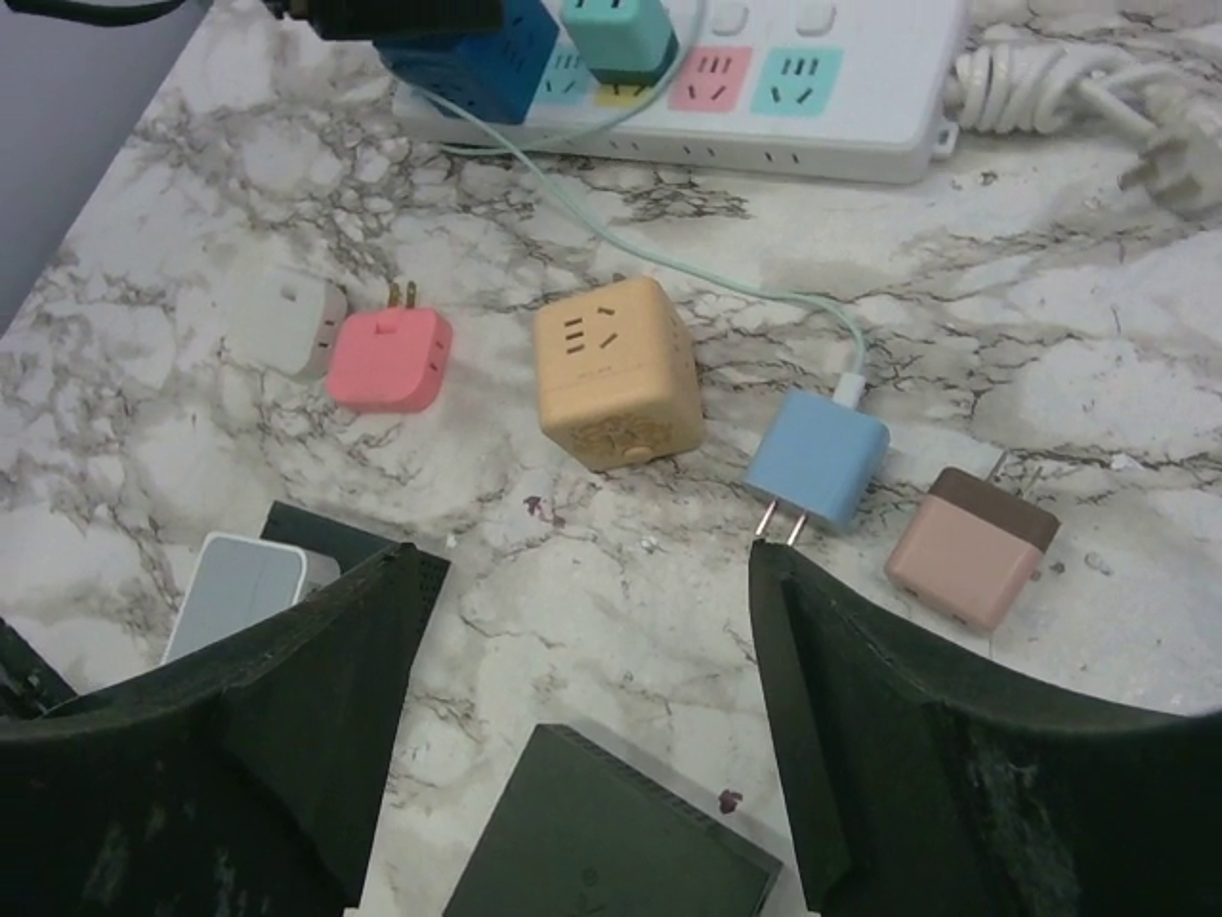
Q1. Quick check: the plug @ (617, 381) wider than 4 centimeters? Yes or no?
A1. Yes

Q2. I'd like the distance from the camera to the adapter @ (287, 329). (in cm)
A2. Looks like 42.1 centimeters.

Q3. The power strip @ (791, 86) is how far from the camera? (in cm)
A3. Its depth is about 33.3 centimeters.

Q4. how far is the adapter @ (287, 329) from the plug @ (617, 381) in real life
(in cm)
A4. The distance is about 23.5 centimeters.

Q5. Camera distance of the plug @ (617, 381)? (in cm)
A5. It's about 28.5 centimeters away.

